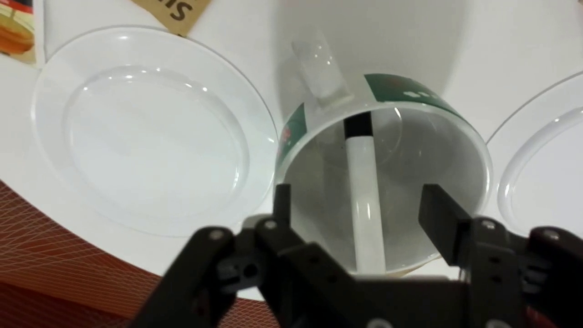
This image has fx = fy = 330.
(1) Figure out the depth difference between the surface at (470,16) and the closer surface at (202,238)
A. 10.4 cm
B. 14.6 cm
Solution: A. 10.4 cm
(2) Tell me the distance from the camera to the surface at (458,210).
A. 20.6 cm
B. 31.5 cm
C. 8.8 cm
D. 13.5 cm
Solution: D. 13.5 cm
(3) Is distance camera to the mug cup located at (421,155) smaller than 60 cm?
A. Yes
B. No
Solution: A. Yes
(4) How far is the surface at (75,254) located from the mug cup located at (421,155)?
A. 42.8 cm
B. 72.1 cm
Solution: B. 72.1 cm
